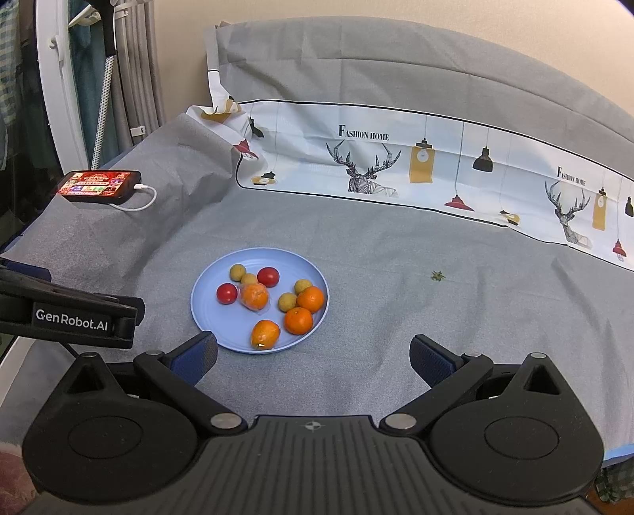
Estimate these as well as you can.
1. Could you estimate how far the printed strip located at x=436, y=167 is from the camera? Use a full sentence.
The printed strip located at x=436, y=167 has a depth from the camera of 681 millimeters.
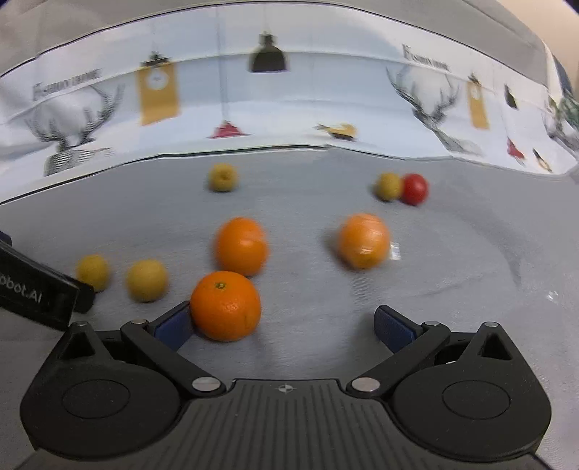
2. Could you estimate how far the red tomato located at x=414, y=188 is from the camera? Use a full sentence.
The red tomato located at x=414, y=188 has a depth from the camera of 234 millimeters.
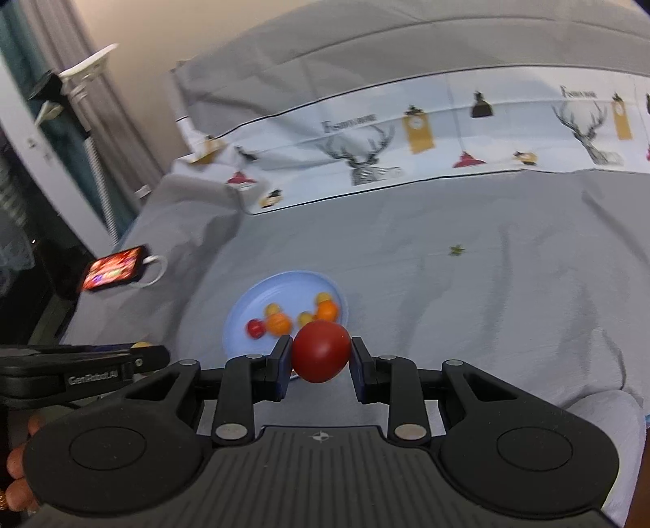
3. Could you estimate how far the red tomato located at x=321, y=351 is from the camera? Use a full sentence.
The red tomato located at x=321, y=351 has a depth from the camera of 129 millimeters.
